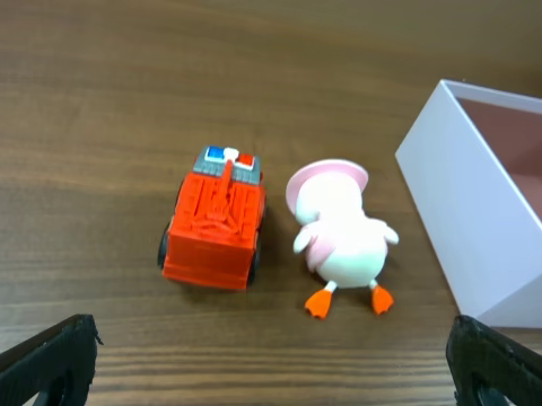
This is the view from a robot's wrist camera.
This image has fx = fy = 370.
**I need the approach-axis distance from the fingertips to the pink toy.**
Something like 0.134 m.

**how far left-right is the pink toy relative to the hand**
Looks like 0.045 m to the right.

